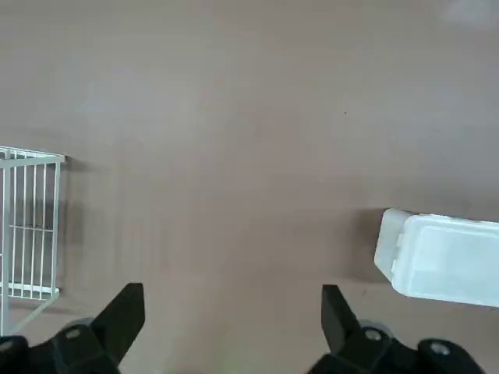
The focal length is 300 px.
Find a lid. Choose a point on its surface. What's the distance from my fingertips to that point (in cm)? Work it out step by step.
Where the fingertips would meet: at (234, 289), depth ≈ 15.6 cm
Lid: at (447, 261), depth ≈ 52.5 cm
Ahead = object depth − fingertip depth = 52.5 − 15.6 = 36.9 cm
Right of the fingertips ≈ 35.4 cm
Down from the fingertips ≈ 7.2 cm
Total distance = √(ahead² + right² + down²) = √(36.9² + 35.4² + 7.2²) = 51.6 cm
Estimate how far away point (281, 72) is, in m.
0.602
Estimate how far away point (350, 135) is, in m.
0.622
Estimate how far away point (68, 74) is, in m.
0.598
